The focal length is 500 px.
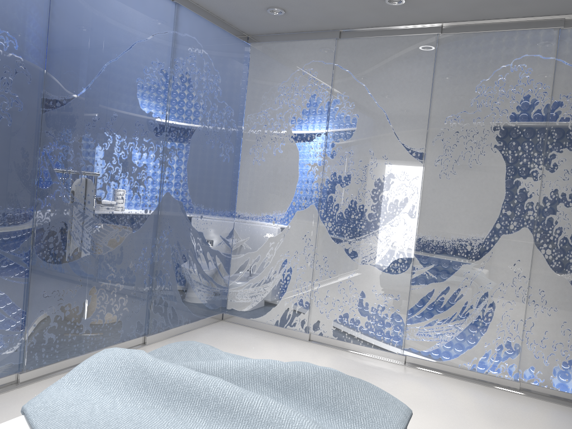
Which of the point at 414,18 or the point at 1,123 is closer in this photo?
the point at 1,123

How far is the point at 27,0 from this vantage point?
2798 mm

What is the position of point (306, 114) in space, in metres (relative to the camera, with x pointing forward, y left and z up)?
(4.43, -0.19, 0.89)

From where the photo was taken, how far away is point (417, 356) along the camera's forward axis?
13.2 feet

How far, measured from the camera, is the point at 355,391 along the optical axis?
1993 mm

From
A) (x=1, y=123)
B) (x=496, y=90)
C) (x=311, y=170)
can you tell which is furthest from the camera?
(x=311, y=170)

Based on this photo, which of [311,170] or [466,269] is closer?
[466,269]

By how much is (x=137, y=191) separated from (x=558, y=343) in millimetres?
3271

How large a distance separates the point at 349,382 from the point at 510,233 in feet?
7.43

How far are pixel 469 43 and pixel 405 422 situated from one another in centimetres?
303

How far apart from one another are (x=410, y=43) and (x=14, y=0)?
2835 millimetres

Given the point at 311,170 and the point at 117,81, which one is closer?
the point at 117,81

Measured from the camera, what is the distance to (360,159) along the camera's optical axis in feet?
13.9

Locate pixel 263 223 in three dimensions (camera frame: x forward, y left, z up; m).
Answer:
(4.63, 0.21, -0.09)

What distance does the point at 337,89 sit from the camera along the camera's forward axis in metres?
4.32

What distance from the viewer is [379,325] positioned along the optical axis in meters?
4.14

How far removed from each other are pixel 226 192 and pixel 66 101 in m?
1.86

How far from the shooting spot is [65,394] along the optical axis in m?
1.91

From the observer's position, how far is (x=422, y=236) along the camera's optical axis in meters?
4.01

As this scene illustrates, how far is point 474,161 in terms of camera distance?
12.6ft

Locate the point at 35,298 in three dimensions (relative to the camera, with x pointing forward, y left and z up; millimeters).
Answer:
(3020, 1527, -509)

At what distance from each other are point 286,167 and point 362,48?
1.21m

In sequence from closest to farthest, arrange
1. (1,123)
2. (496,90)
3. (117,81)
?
(1,123)
(117,81)
(496,90)
